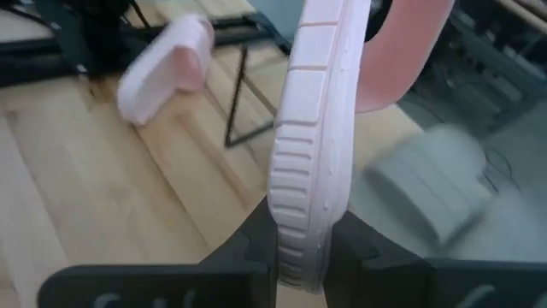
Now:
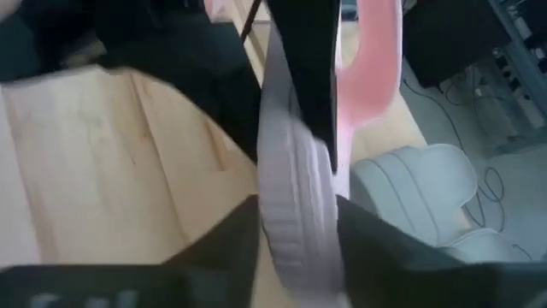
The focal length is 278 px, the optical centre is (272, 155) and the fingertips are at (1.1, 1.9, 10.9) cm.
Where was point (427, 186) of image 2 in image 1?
[441, 162]
